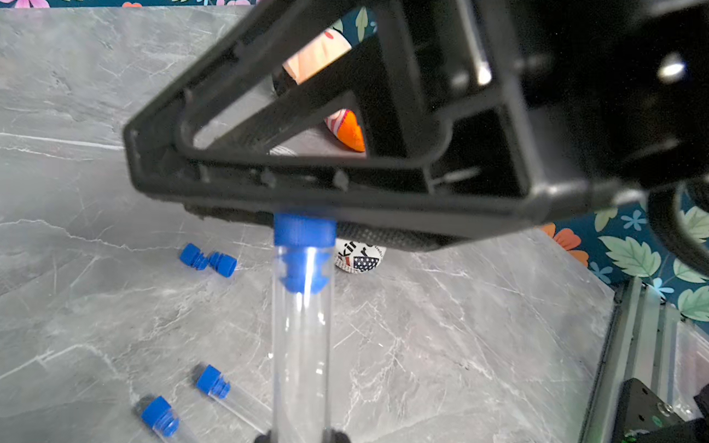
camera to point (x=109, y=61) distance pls around 39.7 centimetres
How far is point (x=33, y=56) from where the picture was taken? around 35.1 centimetres
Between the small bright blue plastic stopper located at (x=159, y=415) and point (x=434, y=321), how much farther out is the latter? around 16.4 centimetres
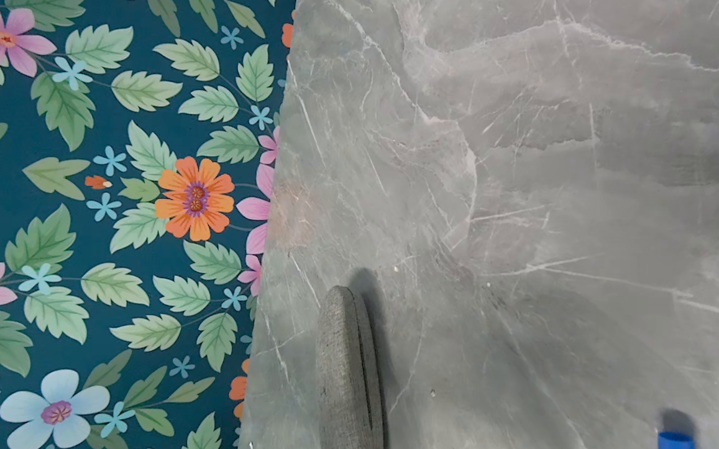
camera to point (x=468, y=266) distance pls around 29.6 centimetres
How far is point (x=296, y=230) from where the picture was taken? around 54.9 centimetres
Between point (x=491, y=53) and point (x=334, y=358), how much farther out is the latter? around 6.1 centimetres
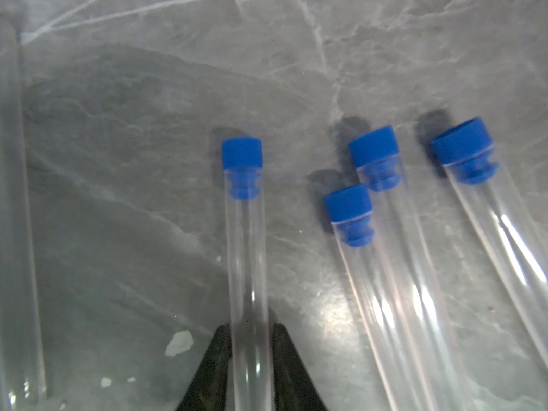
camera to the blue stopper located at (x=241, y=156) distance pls around 8.1 centimetres
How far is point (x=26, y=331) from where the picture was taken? around 8.2 centimetres
